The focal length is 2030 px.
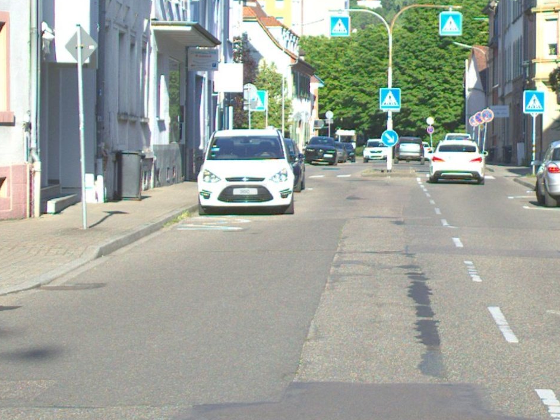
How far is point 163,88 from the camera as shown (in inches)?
1973

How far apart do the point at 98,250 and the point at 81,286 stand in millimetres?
4756

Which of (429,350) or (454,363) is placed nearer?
(454,363)

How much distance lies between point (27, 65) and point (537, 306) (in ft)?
50.2

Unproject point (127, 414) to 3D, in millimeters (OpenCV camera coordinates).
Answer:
(-838, 1120, 11265)

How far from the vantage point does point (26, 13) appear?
3228 cm

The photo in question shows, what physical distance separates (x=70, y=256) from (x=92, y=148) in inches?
609

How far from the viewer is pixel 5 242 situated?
85.8 feet

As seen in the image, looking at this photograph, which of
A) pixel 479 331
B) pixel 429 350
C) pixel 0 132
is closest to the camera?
pixel 429 350

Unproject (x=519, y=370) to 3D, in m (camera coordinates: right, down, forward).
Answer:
(1.60, 1.07, 13.54)

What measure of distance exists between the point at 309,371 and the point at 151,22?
112 feet

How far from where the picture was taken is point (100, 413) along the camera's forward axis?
11.2 metres

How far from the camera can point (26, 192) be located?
3211 centimetres

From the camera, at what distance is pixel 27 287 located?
20323 millimetres

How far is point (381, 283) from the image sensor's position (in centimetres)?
2075

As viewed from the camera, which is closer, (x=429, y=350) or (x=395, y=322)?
(x=429, y=350)

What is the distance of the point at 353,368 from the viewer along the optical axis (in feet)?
45.1

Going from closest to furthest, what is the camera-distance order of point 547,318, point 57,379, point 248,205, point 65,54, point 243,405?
point 243,405 < point 57,379 < point 547,318 < point 65,54 < point 248,205

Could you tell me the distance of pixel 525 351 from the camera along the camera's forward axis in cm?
1481

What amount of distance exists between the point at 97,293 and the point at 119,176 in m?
21.1

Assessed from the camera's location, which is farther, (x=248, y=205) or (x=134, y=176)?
(x=134, y=176)

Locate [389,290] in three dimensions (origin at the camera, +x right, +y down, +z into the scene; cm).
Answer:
(108, 78, 2002)

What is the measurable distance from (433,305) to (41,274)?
211 inches
